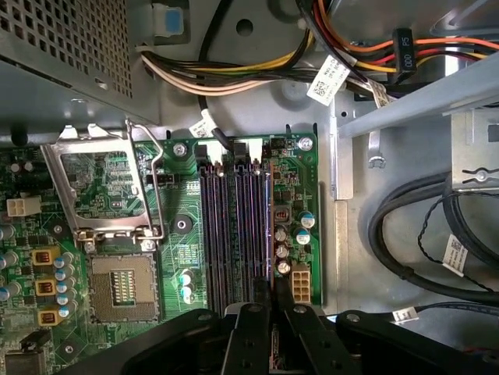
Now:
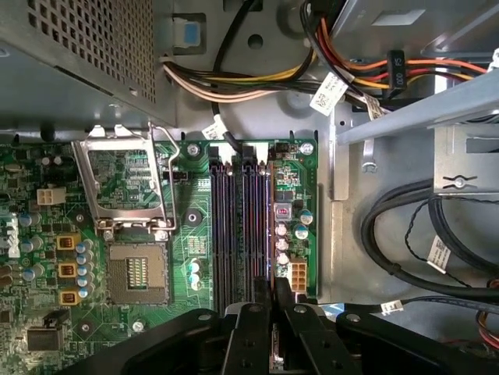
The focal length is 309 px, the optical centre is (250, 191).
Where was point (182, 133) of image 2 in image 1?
[168, 131]
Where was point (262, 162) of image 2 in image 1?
[256, 160]
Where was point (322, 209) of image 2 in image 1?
[324, 210]
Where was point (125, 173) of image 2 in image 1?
[106, 178]
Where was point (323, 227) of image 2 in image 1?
[326, 230]
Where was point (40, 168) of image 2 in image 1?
[11, 175]
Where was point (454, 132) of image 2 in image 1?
[473, 118]
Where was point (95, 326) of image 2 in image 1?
[80, 347]
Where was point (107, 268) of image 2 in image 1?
[90, 283]
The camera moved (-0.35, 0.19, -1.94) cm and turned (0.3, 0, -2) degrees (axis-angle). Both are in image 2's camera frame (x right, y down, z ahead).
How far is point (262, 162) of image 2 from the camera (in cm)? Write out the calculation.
Same point in image 1: (256, 160)
Lens distortion: small
Without the rotation = (256, 160) rotated by (-0.3, 0, 2) degrees = (257, 162)
Shift in x = 257 - 262 = -5 px, too small to triangulate
Depth ≈ 18.5 cm
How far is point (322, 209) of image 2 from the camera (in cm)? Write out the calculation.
Same point in image 1: (324, 210)
Lens distortion: small
Without the rotation = (324, 210) rotated by (-0.3, 0, 2) degrees = (323, 214)
Shift in y = 214 - 209 = 5 px, too small to triangulate
Depth ≈ 20.9 cm
